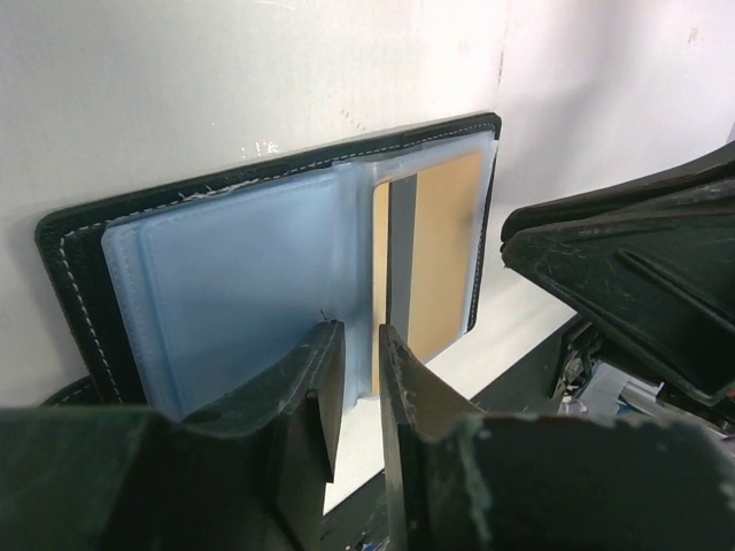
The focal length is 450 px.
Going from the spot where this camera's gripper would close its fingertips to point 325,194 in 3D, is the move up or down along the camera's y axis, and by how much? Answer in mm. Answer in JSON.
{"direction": "up", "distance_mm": 40}

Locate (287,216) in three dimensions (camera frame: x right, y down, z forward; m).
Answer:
(-0.022, -0.017, 0.123)

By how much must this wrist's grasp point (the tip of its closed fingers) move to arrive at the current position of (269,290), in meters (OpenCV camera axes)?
(-0.024, -0.013, -0.021)

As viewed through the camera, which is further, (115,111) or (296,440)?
(115,111)

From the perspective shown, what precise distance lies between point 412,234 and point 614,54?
17.0cm

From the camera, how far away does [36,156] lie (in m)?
0.088

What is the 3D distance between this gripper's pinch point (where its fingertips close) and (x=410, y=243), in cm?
3.7

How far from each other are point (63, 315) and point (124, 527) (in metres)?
0.089

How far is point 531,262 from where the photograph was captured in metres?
0.153

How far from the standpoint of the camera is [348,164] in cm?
13.4

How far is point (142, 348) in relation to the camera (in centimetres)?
10.9

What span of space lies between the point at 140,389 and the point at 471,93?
147 millimetres

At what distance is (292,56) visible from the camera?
0.379 feet

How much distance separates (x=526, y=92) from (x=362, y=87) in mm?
93

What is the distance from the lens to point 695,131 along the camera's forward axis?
0.402 m

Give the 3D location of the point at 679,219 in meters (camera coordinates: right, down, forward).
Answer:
(0.091, -0.017, 0.130)

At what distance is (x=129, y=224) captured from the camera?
0.096 metres

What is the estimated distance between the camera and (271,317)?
133mm

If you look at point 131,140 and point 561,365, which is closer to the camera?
point 131,140

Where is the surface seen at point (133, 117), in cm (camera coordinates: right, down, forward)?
(-5.1, -3.5, 9.7)

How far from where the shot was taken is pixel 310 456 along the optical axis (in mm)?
84

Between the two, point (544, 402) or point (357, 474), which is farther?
point (544, 402)

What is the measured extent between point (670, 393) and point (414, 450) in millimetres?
405

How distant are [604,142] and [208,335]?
257 mm

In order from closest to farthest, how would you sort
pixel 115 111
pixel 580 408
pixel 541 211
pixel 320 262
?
pixel 115 111, pixel 320 262, pixel 541 211, pixel 580 408

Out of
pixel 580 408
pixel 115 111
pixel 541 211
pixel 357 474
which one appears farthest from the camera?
pixel 580 408

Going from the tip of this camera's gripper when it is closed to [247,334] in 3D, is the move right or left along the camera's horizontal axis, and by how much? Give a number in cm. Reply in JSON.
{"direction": "left", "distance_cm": 3.0}
